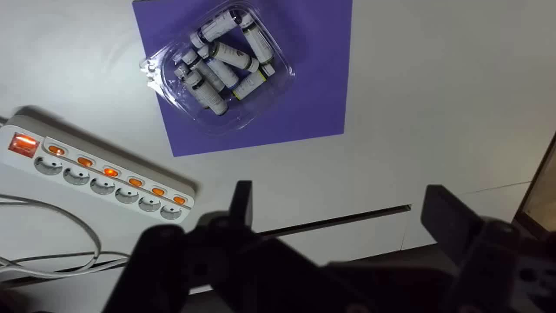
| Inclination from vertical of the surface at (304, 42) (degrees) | 89 degrees |
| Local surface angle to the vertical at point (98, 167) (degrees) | 82 degrees |
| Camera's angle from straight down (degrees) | 35 degrees |
